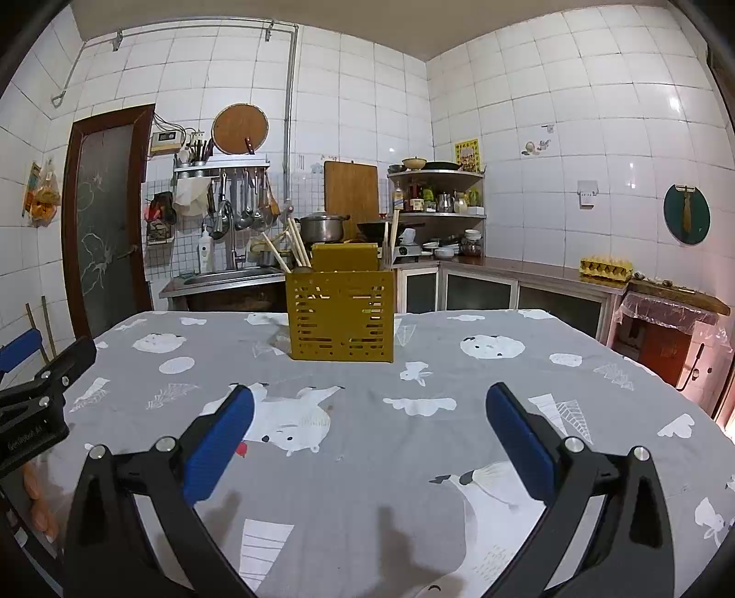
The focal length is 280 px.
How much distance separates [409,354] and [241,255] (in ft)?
4.587

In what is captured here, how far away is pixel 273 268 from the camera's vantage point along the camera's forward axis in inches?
57.43

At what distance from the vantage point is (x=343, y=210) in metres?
1.916

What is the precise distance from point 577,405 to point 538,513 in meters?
0.168

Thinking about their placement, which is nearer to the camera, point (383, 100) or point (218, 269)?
point (218, 269)

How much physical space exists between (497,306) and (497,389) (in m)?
1.478

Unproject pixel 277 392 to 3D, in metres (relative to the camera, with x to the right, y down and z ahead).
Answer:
(-0.110, 0.109, 0.319)

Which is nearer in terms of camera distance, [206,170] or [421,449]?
[421,449]

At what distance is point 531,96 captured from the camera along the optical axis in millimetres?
1368

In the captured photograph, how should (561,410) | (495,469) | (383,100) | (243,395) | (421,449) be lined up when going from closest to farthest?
(243,395) → (495,469) → (421,449) → (561,410) → (383,100)

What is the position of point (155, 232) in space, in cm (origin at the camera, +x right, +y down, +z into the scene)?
(-113.6, -37.0, 115.8)

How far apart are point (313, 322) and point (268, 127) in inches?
67.10

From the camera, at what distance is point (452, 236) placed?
222.8 centimetres

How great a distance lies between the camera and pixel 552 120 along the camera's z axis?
130.9 centimetres

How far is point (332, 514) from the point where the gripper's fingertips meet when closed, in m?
0.119

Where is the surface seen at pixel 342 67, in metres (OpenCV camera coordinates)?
(-0.203, -1.850, 1.669)

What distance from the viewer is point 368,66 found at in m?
1.778

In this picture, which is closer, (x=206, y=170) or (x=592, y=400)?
(x=592, y=400)

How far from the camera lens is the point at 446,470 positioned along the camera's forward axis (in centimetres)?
19.5

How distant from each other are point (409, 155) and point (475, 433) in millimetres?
2379

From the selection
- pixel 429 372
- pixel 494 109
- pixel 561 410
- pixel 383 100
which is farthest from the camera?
pixel 383 100

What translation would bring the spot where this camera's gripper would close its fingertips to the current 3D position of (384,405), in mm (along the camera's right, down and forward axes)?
(16, 76, 167)

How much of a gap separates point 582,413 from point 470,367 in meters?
0.173

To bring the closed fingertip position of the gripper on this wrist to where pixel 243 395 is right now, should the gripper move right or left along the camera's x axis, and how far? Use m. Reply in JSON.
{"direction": "left", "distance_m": 0.048}

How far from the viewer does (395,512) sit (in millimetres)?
158

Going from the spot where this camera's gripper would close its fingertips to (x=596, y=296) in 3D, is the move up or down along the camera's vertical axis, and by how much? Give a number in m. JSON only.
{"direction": "up", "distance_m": 0.057}

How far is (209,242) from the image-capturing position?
4.721 feet
